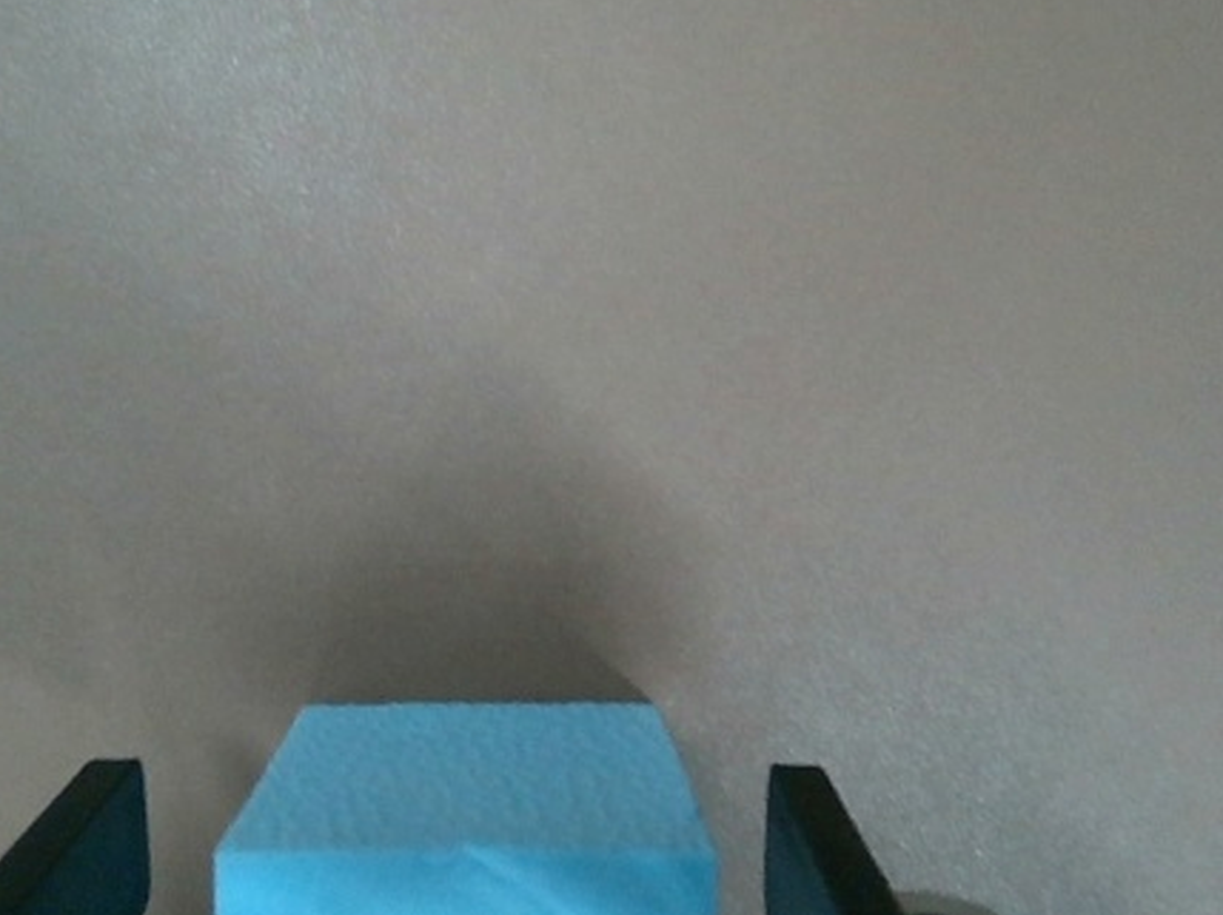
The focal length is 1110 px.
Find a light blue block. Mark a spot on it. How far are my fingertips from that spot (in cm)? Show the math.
Where the fingertips would meet: pixel (455, 840), depth: about 16.4 cm
Light blue block: pixel (468, 896), depth: about 12.8 cm
Forward = object depth - fingertip depth = 12.8 - 16.4 = -3.6 cm
Right of the fingertips: about 0.4 cm
Down from the fingertips: about -0.7 cm
Total distance = sqrt(forward^2 + right^2 + down^2) = sqrt((-3.6)^2 + 0.4^2 + (-0.7)^2) = 3.7 cm
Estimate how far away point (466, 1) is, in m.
0.18
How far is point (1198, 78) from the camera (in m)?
0.18
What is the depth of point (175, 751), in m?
0.19
